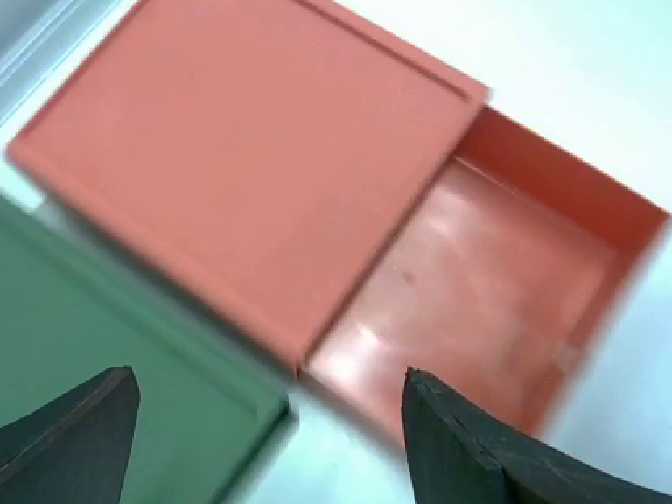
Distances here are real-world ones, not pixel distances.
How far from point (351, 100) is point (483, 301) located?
142mm

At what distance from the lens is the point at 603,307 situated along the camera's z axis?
0.358 meters

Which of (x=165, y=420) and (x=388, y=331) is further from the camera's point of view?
(x=388, y=331)

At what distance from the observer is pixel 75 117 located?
0.339 meters

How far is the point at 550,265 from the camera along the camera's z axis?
1.298 ft

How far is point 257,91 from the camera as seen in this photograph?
34.7 centimetres

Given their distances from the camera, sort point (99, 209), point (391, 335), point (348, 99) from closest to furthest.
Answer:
point (99, 209) < point (348, 99) < point (391, 335)

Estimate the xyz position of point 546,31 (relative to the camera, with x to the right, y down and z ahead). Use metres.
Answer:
(0.144, -0.150, 0.457)

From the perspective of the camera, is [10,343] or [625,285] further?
[625,285]

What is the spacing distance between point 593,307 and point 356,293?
0.138 meters

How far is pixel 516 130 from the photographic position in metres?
0.366

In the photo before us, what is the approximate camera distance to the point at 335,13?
1.186 ft

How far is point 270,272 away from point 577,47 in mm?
284

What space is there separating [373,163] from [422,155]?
26 mm

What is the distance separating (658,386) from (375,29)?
26.1cm

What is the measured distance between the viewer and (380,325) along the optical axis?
0.379 m

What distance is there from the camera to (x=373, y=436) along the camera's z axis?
35.9 centimetres

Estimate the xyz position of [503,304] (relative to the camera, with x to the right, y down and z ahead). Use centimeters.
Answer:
(10.0, 3.2, 38.6)

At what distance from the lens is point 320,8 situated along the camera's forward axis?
36.2cm

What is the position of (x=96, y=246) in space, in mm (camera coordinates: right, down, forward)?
(-147, -3, 379)

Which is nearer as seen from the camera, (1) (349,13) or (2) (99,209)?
(2) (99,209)

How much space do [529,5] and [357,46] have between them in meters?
0.172

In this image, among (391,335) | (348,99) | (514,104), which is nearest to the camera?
(348,99)
